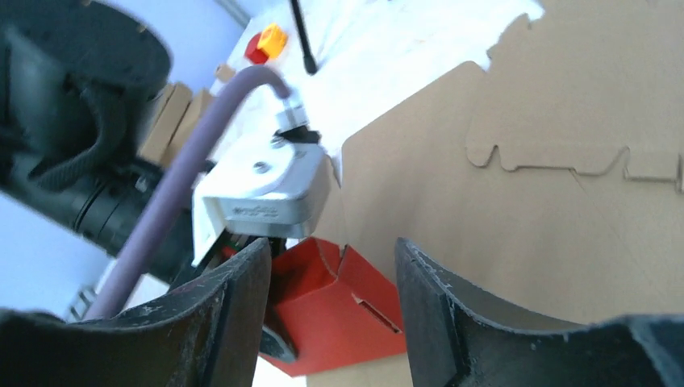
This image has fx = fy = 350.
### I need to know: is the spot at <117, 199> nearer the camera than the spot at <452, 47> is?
yes

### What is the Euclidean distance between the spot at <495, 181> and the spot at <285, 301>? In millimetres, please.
around 178 mm

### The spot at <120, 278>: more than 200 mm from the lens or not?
no

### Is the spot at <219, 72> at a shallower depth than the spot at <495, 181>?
no

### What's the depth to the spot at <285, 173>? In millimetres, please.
around 143 mm

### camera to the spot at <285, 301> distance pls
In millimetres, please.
around 213 mm

